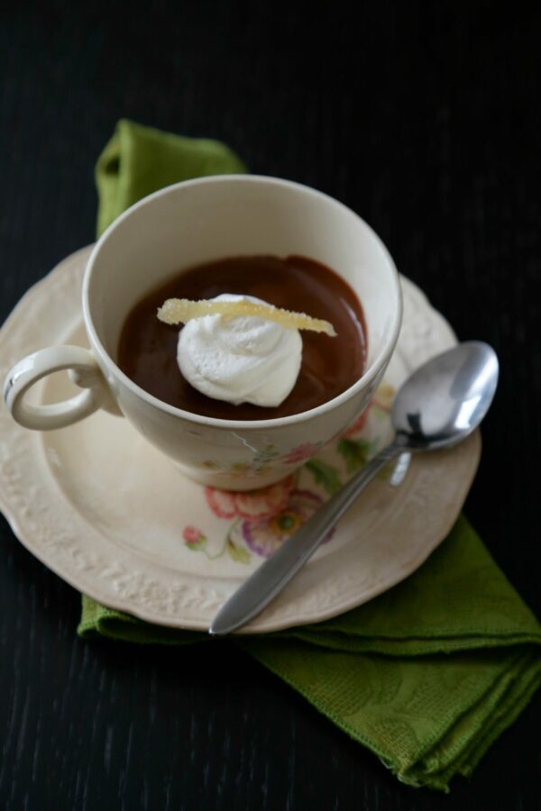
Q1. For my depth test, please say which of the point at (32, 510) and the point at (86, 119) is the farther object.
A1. the point at (86, 119)

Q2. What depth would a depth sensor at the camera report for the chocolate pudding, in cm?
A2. 46.2 centimetres

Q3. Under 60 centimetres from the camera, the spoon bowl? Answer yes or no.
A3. yes

